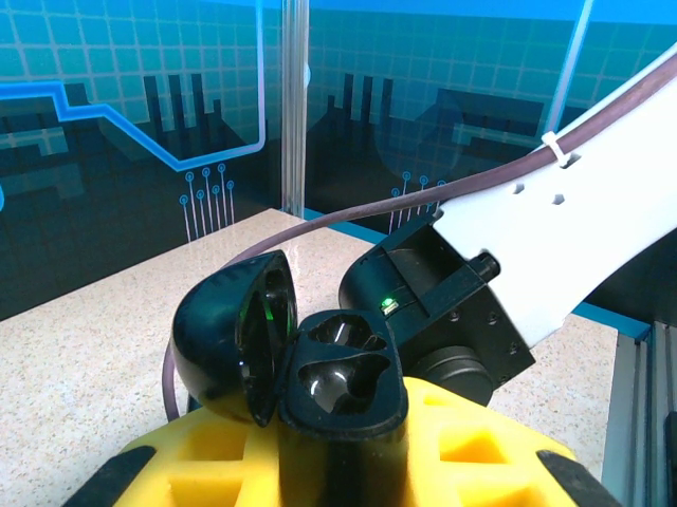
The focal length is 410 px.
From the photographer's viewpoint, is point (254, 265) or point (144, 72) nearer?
point (254, 265)

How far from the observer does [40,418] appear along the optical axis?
42.3 cm

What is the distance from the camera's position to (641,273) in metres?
0.628

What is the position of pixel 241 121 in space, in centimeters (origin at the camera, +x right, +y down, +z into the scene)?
(-18.8, -25.5, 79.8)

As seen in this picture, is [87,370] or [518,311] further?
[87,370]

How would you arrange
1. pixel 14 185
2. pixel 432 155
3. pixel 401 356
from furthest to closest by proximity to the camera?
pixel 432 155
pixel 14 185
pixel 401 356

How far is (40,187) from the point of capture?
548 mm

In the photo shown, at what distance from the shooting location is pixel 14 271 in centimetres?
55.1

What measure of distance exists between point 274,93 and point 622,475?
0.818 meters

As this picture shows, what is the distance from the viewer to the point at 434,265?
0.180 m

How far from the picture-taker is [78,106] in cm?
55.8

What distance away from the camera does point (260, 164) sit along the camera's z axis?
34.52 inches

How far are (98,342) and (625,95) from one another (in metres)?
0.587

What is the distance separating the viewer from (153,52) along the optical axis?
24.36 inches

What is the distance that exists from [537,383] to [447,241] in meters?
0.419

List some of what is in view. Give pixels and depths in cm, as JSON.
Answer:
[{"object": "black charging case", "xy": [341, 372], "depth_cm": 7.3}]

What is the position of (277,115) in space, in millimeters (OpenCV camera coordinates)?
(-129, -292, 872)

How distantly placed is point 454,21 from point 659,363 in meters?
0.588
